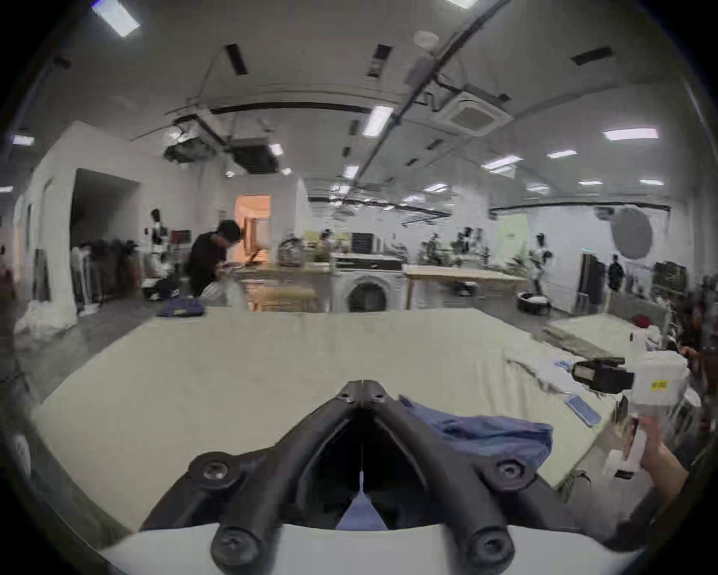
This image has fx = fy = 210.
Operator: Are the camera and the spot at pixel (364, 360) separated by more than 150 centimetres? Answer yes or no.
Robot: No.
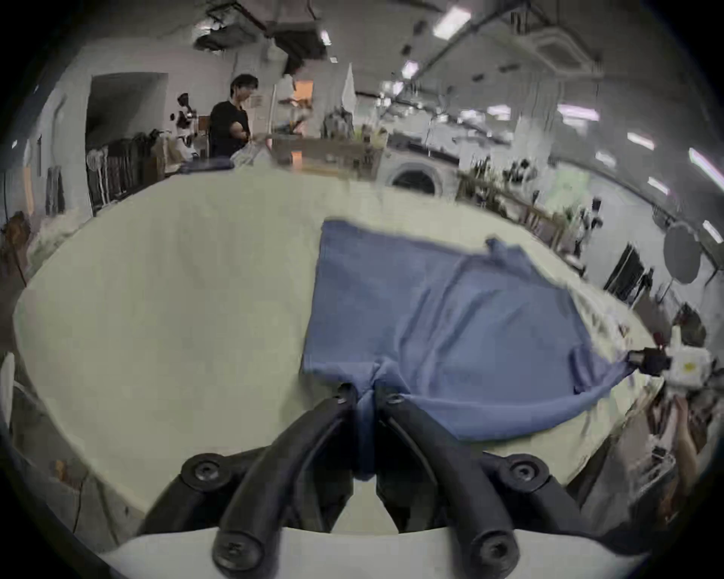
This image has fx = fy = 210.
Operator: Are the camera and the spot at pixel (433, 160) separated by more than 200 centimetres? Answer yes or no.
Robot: No.
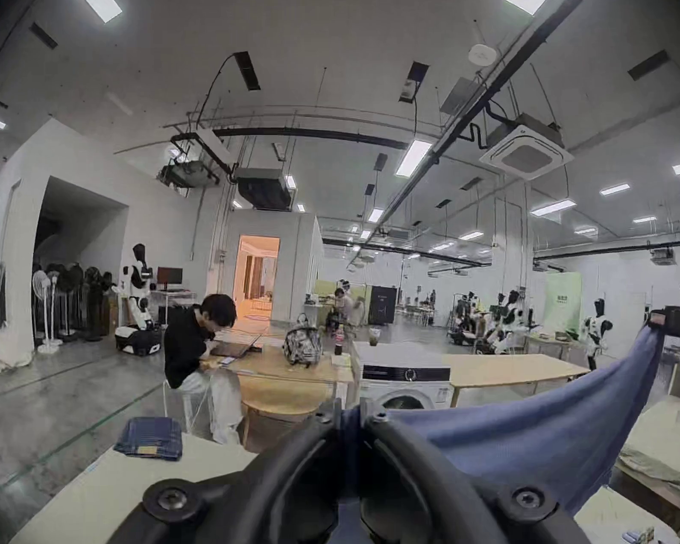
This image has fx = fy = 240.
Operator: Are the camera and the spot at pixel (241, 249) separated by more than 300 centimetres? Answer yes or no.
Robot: Yes.
